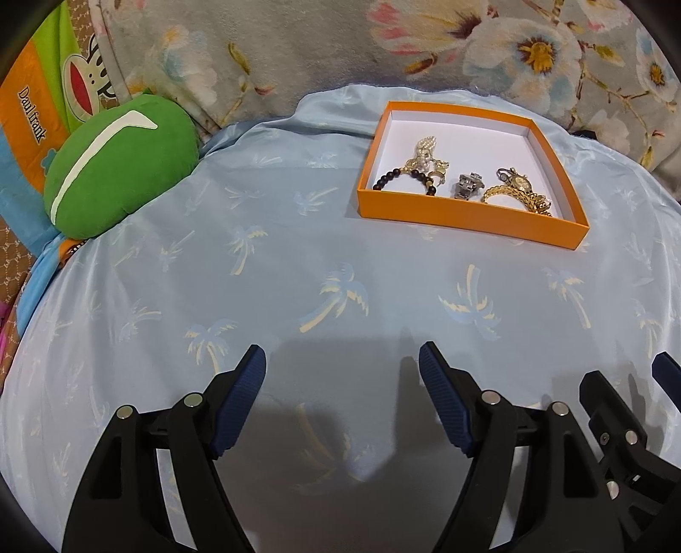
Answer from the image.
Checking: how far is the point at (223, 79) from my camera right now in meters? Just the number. 0.329
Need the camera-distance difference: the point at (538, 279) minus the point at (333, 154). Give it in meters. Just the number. -0.155
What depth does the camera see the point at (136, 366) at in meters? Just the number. 0.138
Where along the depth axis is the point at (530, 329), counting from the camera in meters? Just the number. 0.127
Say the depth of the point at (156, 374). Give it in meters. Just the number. 0.134
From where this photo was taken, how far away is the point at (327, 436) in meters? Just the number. 0.107
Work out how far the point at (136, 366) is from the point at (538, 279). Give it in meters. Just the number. 0.297
